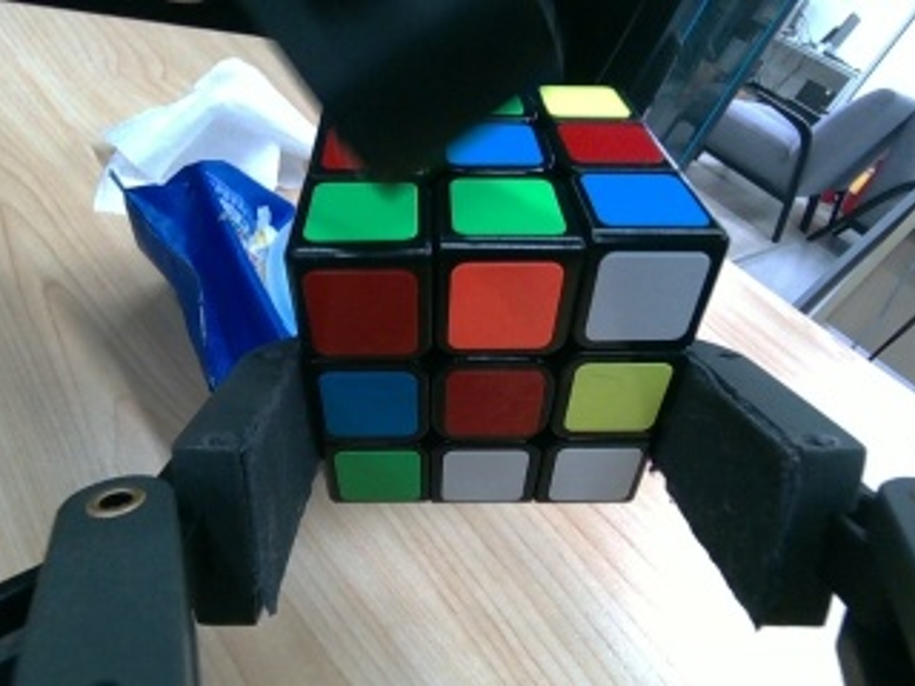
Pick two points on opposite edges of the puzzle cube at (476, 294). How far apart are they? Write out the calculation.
Actual size: about 5.4 cm
Opposite edges: (295, 294), (707, 294)
Size in the image = 707 - 295 = 412 px
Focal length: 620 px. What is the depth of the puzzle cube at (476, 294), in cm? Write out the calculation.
Depth = focal length * actual size / size in the image = 620 * 5.4 / 412 = 8.1 cm
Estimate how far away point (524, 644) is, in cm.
18.1
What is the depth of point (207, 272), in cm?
19.0
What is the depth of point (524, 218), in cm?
8.0
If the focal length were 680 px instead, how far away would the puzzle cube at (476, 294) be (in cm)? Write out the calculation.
Depth = focal length * actual size / size in the image = 680 * 5.4 / 412 = 8.9 cm
